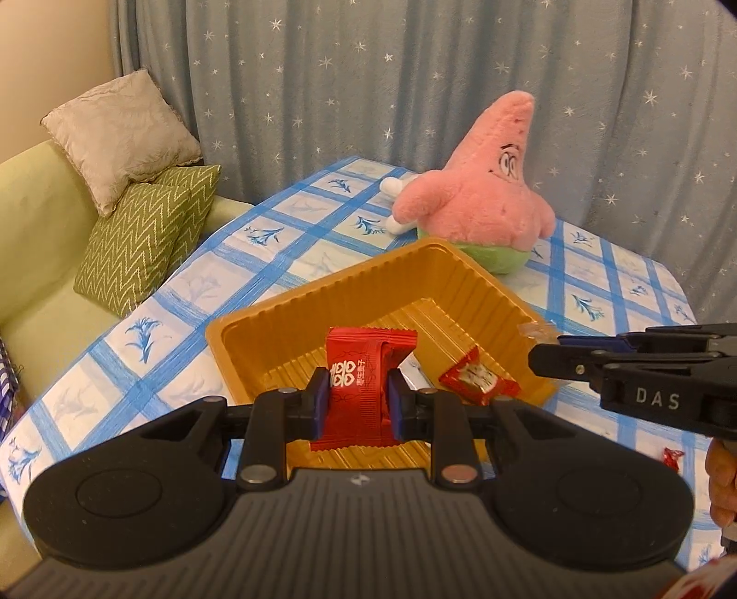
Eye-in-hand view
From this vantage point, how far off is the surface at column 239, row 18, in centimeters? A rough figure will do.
It's about 69 cm away.
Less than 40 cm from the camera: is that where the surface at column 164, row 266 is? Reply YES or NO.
NO
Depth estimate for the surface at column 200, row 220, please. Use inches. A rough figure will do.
The depth is 35 in.
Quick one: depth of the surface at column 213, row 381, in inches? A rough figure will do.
The camera is 12 in from the surface at column 213, row 381.
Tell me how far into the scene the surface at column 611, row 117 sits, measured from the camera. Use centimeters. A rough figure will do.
I'd say 45 cm.
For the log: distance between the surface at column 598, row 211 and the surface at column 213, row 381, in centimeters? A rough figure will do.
About 80 cm, straight-line.
